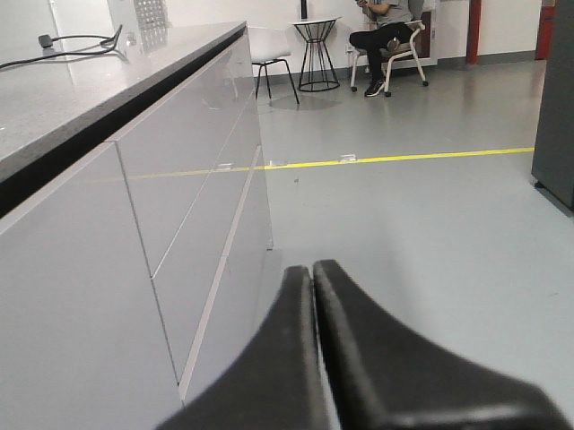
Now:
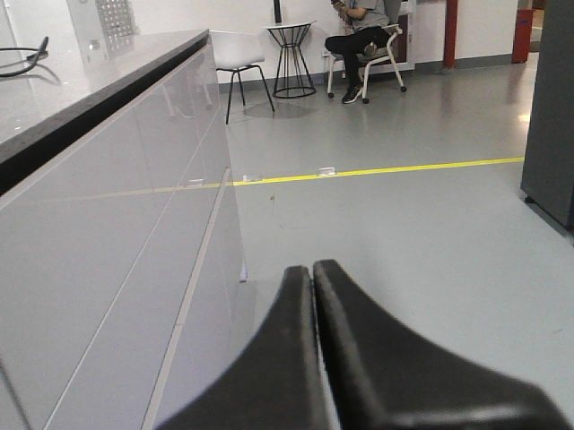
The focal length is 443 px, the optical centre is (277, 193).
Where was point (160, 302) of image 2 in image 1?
[213, 232]
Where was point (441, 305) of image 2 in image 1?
[449, 271]
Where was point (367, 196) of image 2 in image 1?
[385, 180]
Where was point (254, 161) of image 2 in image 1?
[279, 148]
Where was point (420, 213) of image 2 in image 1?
[434, 195]
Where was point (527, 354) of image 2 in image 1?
[524, 312]
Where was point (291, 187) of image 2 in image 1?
[314, 172]
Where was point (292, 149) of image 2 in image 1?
[316, 138]
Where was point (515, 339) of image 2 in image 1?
[513, 301]
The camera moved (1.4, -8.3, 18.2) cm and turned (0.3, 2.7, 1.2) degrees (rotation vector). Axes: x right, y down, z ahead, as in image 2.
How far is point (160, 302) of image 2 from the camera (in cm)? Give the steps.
Match in image 1: (213, 232)
Lens distortion: small
Corrected for the turn = (213, 232) rotated by (-0.3, -2.7, -1.2) degrees = (192, 236)
Parallax in y = 236 − 302 = -66 px
Pixels from centre = 236 − 193 = 43 px
Depth = (focal length × move down − pixels from centre × move ahead) / parallax = (443 × (-8.3) − 43 × 18.2) / (-66) = (-3676.9 − 782.6) / (-66) = -4459.5 / (-66) = 67.6 cm
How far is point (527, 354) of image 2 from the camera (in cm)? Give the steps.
Match in image 1: (524, 312)
Lens distortion: small
Corrected for the turn = (524, 312) rotated by (-0.3, -2.7, -1.2) degrees = (500, 307)
Parallax in y = 307 − 354 = -47 px
Pixels from centre = 307 − 193 = 114 px
Depth = (focal length × move down − pixels from centre × move ahead) / parallax = (443 × (-8.3) − 114 × 18.2) / (-47) = (-3676.9 − 2074.8) / (-47) = -5751.7 / (-47) = 122.4 cm
